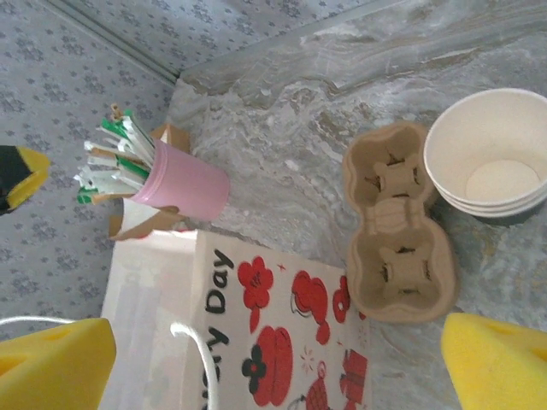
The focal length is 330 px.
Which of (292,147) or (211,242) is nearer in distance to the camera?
(211,242)

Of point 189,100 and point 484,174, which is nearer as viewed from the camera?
point 484,174

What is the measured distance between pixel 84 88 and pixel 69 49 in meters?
0.08

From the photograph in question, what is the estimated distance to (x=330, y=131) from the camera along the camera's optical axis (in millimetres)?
509

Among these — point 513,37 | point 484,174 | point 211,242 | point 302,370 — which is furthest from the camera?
point 513,37

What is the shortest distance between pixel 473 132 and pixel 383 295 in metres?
0.19

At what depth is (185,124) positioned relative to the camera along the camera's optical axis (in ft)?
2.55

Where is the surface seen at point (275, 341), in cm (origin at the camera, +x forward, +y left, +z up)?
(25.6, -0.1, -10.4)

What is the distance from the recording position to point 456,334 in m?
0.09

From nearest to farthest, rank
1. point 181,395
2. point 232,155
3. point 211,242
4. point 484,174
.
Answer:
1. point 181,395
2. point 211,242
3. point 484,174
4. point 232,155

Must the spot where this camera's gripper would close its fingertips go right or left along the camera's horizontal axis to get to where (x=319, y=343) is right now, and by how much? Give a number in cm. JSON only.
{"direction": "right", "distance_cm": 3.9}

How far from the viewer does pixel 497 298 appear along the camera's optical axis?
0.33 meters

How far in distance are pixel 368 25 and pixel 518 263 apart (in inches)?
15.92

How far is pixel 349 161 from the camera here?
15.81 inches

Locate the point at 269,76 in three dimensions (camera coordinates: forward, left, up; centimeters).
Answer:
(63.7, 1.0, 24.7)

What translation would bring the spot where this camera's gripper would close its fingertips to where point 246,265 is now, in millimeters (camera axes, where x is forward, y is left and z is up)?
(154, 22, -9)

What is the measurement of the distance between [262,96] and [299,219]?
0.893 ft

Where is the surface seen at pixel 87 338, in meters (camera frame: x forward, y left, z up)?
(0.083, 0.047, -0.033)

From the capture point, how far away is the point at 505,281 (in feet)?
1.07

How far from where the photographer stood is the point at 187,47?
2.580 feet

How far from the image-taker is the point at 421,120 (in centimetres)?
42.4

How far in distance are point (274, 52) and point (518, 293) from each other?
0.56 meters

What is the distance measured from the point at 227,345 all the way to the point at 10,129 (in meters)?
0.70

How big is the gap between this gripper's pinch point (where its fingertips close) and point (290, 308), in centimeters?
19.1

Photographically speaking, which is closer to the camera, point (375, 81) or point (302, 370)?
point (302, 370)

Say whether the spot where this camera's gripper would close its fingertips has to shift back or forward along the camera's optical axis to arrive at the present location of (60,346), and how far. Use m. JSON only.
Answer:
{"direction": "back", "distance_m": 0.020}

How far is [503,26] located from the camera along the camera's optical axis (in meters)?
0.39
